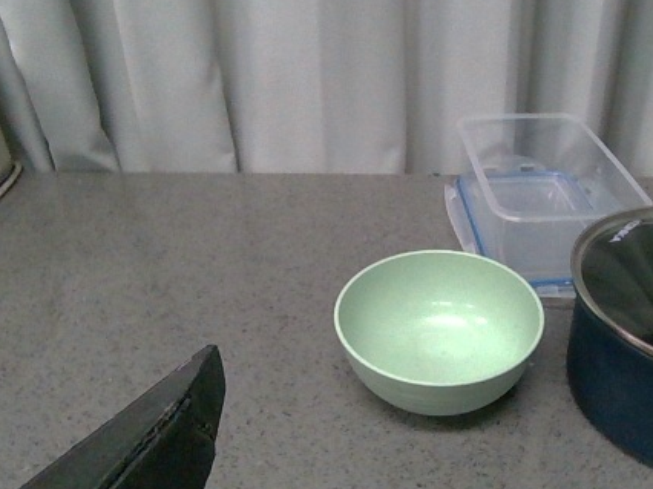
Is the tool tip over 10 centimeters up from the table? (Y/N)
Y
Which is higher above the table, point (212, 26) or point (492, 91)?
point (212, 26)
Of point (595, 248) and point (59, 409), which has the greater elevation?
point (595, 248)
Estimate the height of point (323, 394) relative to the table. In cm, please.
0.0 centimeters
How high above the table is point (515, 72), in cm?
12.1 centimeters
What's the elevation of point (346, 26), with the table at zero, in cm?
17.1 centimeters
